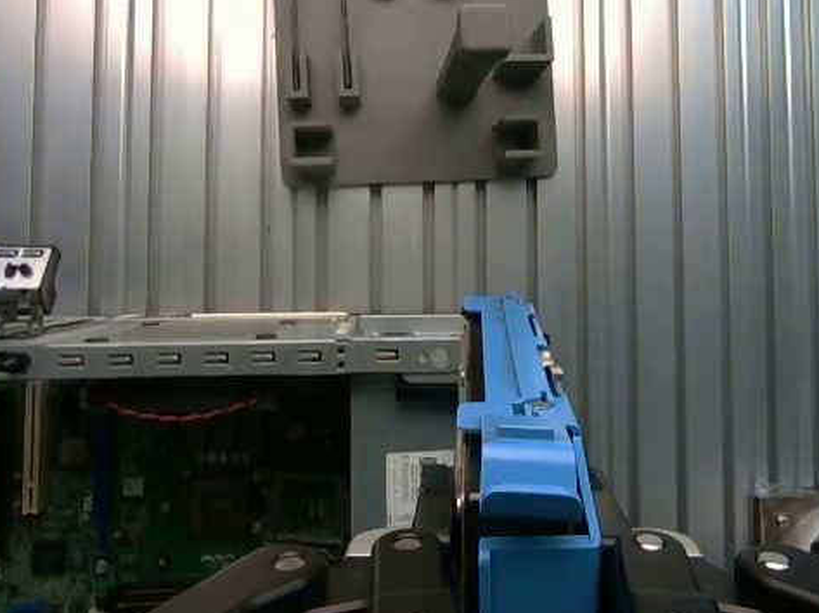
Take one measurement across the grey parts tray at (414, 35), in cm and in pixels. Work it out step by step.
True size ≈ 20.0 cm
Edge pixels: (278, 44), (549, 32)
Size in the image = √((549 − 278)² + (44 − 32)²) = 271 px
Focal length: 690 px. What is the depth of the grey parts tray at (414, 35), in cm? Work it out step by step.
Distance from the camera = focal length × true size ÷ size in the image = 690 × 20.0 ÷ 271 = 50.9 cm
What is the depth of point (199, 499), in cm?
46.9
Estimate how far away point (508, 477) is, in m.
0.111
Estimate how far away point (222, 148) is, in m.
0.504
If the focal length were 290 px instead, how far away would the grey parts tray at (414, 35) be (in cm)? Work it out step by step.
Distance from the camera = focal length × true size ÷ size in the image = 290 × 20.0 ÷ 271 = 21.4 cm
